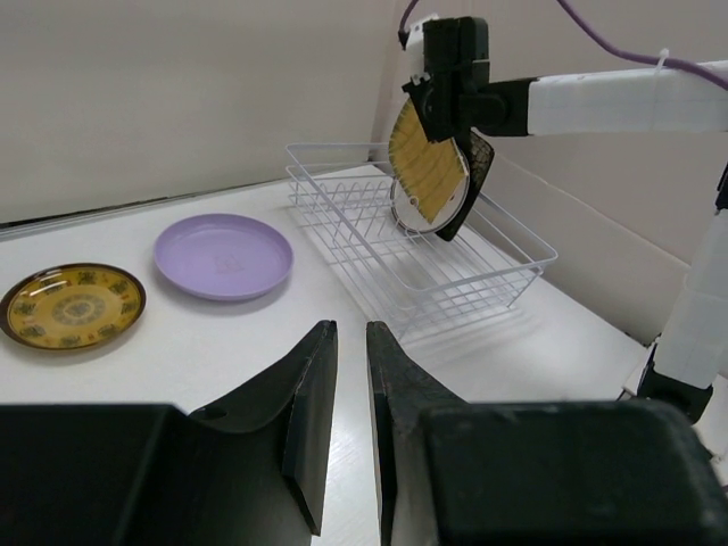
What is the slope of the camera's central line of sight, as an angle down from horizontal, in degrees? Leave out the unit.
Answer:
37
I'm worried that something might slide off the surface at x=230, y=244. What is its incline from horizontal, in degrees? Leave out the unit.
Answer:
1
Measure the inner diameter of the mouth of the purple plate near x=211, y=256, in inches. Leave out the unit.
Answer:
7.1
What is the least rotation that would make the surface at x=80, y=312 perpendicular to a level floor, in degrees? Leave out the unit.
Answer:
89
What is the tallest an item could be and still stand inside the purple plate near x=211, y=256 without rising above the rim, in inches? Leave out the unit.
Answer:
0.6
